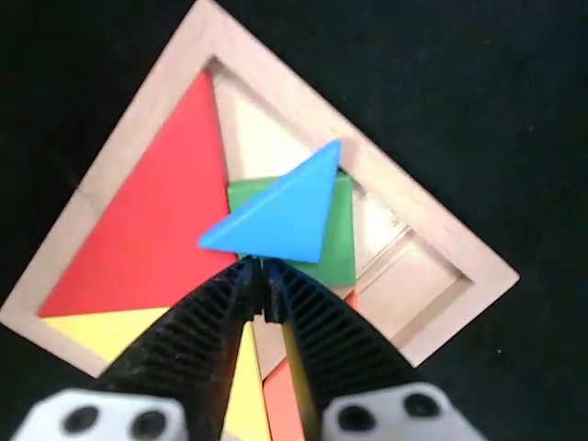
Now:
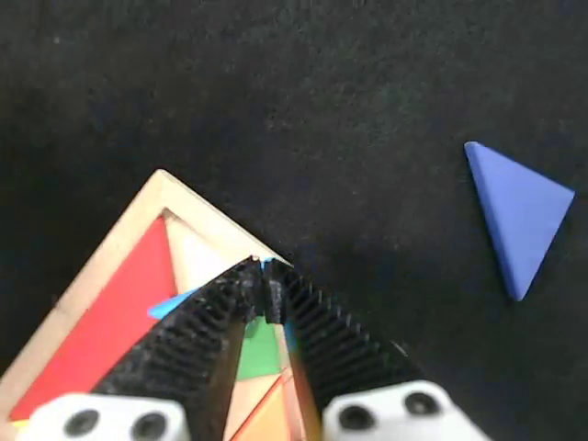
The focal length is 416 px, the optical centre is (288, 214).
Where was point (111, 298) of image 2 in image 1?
[145, 181]
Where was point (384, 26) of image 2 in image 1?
out of view
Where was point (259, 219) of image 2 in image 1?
[345, 80]
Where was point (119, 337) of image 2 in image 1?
[159, 231]
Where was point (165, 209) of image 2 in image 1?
[213, 57]
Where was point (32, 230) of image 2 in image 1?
[37, 85]
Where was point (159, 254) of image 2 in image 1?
[205, 125]
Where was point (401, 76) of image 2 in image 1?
out of view
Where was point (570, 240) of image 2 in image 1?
out of view
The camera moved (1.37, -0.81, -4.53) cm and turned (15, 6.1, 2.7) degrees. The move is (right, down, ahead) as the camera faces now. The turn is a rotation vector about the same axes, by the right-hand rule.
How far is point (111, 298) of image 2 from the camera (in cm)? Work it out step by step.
Match in image 1: (145, 181)
Lens distortion: small
With the camera's turn undone = (145, 181) rotated by (-15, -6.1, -2.7) degrees = (92, 300)
Parallax in x = 92 - 111 = -19 px
Pixels from centre = 92 - 288 = -196 px
Depth = (focal length × move right - pixels from centre × move ahead) / parallax = (416 × 1.37 - (-196) × (-4.53)) / (-19) = (569.92 - 887.88) / (-19) = -317.96 / (-19) = 16.7 cm
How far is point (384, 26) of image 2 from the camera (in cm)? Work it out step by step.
Match in image 1: out of view, so can't triangulate
Estimated depth ≈ 16.5 cm
